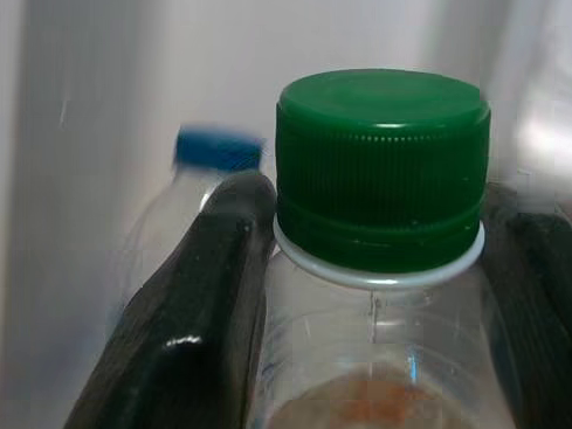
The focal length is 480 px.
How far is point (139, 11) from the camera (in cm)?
18.9
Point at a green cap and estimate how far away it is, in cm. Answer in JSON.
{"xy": [383, 147], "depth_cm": 6.1}
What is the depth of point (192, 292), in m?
0.060
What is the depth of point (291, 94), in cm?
7.4
